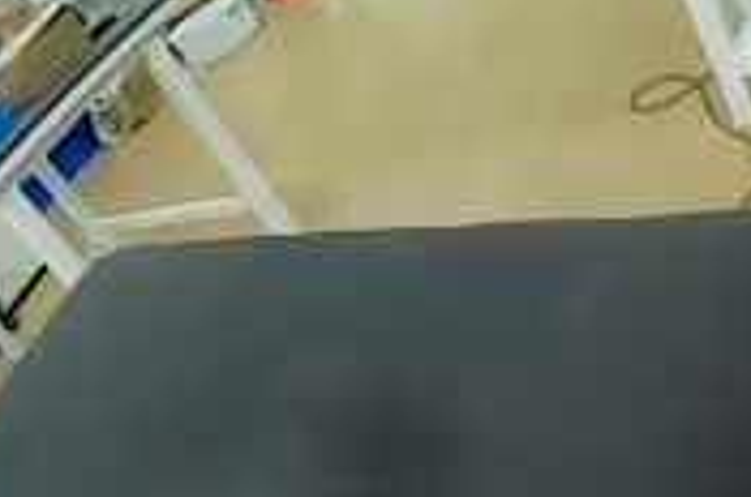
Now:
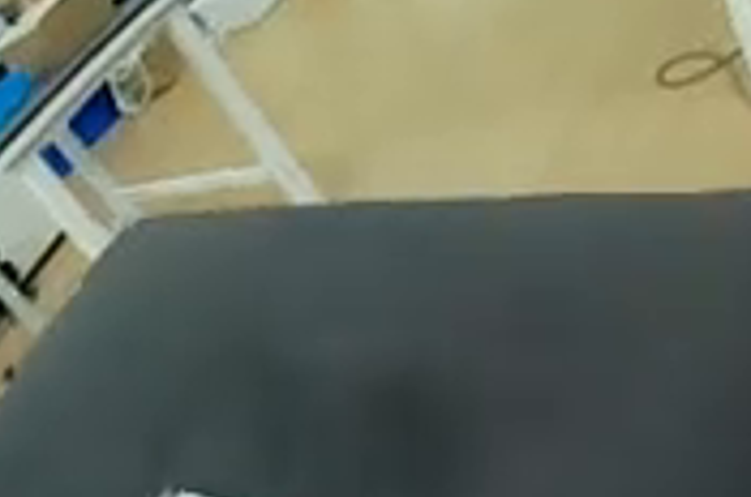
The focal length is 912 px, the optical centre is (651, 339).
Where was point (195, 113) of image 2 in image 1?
[173, 145]
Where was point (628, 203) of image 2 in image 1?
[573, 228]
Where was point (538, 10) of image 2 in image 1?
[513, 37]
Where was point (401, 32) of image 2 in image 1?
[378, 60]
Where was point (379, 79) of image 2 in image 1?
[357, 107]
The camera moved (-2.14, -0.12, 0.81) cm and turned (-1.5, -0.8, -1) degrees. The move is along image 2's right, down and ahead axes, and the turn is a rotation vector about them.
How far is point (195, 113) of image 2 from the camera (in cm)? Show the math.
Match in image 1: (173, 145)
Lens distortion: too large to triangulate
Estimated depth ≈ 286.5 cm
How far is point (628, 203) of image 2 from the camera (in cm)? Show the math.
Match in image 1: (573, 228)
Lens distortion: small
With the camera's turn undone = (573, 228) rotated by (1.5, 0.8, 1) degrees = (588, 203)
Disparity in x = 588 - 628 = -40 px
Pixels from centre = 588 - 651 = -63 px
Depth = (focal length * move right - pixels from centre * move ahead) / disparity = (912 * (-2.14) - (-63) * 0.81) / (-40) = (-1951.68 - (-51.03)) / (-40) = -1900.65 / (-40) = 47.5 cm
